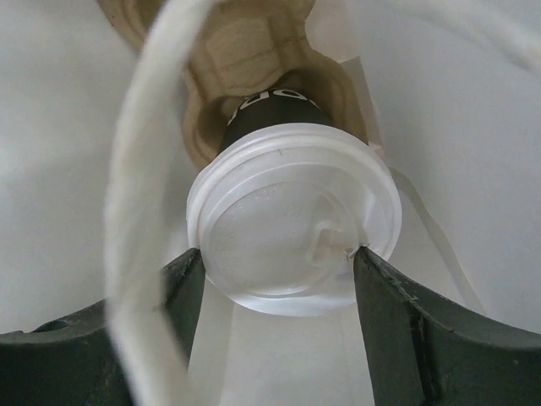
Question: what depth is the spot at column 405, row 326 at
Answer in metres.
Answer: Roughly 0.085 meters.

Question: Depth to the spot at column 95, row 252, please. Answer in metres.
Answer: Roughly 0.232 meters.

Question: If I drew a straight line from the spot at column 405, row 326 to the spot at column 125, row 123, how long would it be? Answer in metres.
Answer: Roughly 0.196 meters.

Question: Roughly how far is the spot at column 83, row 264 from the spot at column 303, row 179 in the actual scene? Answer in metres.
Answer: Roughly 0.167 meters.

Question: Estimate the camera's range to the spot at column 83, row 264. Answer in metres.
Answer: Roughly 0.230 meters.

Question: which of the spot at column 125, row 123 and the spot at column 303, row 179 does the camera see from farther away
Answer: The spot at column 125, row 123.

Question: Distance of the spot at column 95, row 117 from camera < 0.14 meters? True or false?
Answer: False.

Question: How far does the camera sit from the spot at column 291, row 258? Answer in metres.
Answer: Roughly 0.142 meters.

